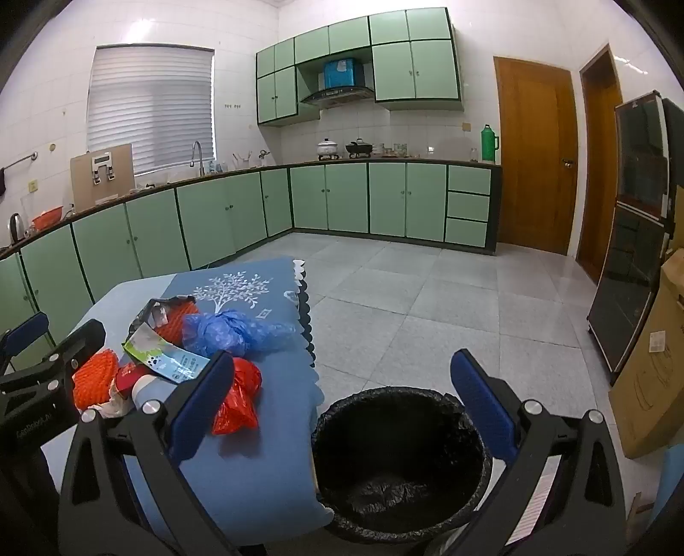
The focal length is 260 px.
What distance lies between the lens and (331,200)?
2542 millimetres

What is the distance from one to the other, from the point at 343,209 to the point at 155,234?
1.731 m

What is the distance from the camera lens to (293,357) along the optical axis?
0.326 m

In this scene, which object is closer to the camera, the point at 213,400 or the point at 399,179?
the point at 213,400

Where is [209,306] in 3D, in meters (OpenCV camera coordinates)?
(-0.258, 0.052, 0.457)

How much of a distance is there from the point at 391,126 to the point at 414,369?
2.457m

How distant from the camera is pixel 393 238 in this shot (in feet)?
7.891

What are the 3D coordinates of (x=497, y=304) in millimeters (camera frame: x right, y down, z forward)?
(894, 140, 1326)

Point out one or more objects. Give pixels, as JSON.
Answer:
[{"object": "cardboard box", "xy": [650, 367]}, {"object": "bin", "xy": [402, 466]}, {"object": "dark glass cabinet", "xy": [632, 239]}]

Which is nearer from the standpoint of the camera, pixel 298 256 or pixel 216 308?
pixel 216 308

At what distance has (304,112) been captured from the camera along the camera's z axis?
2.467 metres

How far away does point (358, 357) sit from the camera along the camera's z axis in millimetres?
1053

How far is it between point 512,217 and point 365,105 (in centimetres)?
197.2

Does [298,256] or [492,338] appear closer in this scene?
[492,338]

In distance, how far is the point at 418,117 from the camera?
224.2cm

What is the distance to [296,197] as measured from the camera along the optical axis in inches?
107.55

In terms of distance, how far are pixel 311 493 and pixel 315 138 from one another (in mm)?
3310

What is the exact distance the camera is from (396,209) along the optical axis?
89.23 inches
